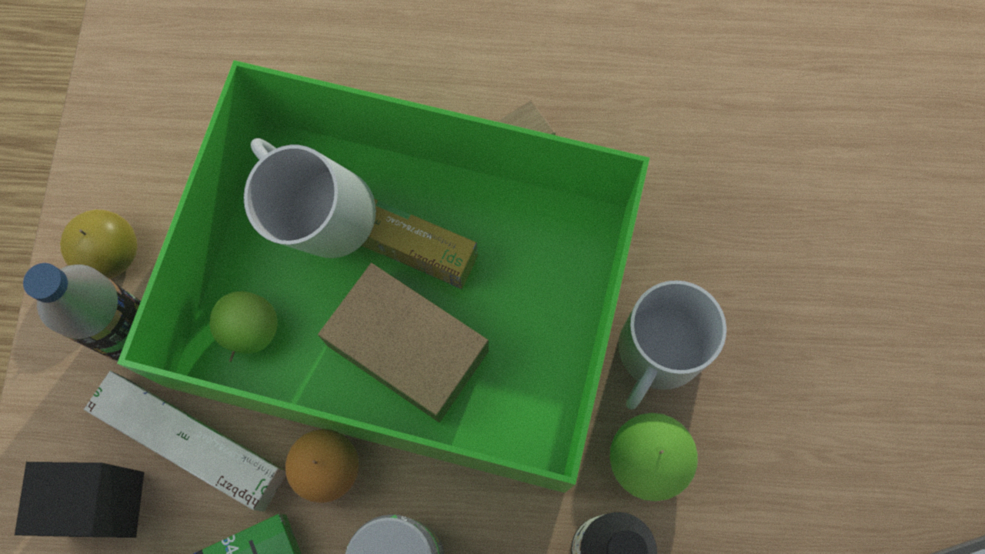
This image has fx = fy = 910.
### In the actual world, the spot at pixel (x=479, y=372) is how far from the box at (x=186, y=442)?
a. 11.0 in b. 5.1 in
a. 11.0 in

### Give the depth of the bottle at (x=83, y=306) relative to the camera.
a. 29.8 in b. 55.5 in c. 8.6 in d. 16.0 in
a. 29.8 in

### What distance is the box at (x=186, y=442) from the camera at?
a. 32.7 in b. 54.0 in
a. 32.7 in

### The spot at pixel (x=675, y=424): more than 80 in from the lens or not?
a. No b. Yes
a. No

